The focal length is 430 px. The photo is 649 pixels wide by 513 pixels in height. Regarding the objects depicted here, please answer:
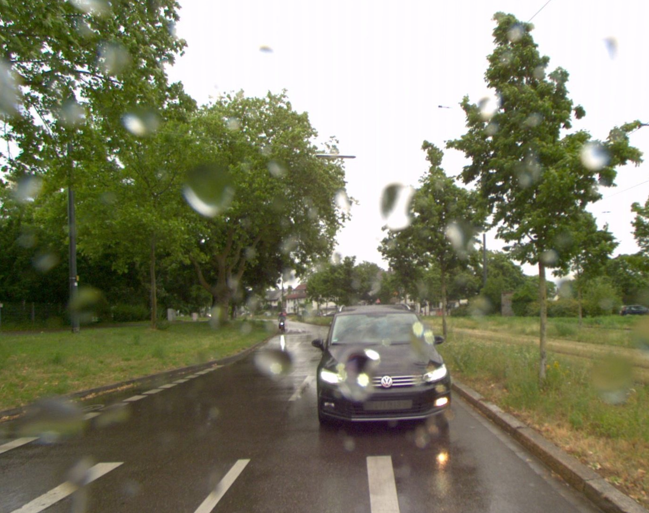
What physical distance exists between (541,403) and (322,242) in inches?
1068

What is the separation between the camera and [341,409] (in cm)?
493

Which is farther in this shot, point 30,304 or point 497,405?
point 30,304

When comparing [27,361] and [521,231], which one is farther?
[27,361]

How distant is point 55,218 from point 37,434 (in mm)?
21241

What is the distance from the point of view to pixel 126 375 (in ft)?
36.4

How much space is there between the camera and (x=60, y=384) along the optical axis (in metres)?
9.61

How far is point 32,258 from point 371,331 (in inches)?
937

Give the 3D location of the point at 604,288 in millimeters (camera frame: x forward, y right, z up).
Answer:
(37651, 26582, -2938)

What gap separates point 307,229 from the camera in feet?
93.5

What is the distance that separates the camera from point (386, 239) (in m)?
21.7

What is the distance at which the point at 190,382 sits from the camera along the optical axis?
11.1 m

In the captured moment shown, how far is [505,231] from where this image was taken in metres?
7.37

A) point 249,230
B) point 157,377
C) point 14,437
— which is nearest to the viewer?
point 14,437

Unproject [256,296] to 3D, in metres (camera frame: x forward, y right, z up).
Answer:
(44.48, -6.64, -4.27)

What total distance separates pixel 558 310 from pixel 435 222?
34.3 metres

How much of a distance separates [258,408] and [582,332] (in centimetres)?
1941

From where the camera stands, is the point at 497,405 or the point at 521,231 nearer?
the point at 497,405

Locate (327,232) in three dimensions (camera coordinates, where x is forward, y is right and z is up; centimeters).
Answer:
(3272, 45, 170)

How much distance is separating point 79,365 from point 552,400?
11.3 meters

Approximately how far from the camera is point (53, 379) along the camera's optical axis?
9843 mm

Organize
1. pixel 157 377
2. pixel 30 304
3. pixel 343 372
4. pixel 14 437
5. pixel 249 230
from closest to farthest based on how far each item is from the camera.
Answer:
pixel 343 372 → pixel 14 437 → pixel 157 377 → pixel 30 304 → pixel 249 230

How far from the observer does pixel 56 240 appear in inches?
1194
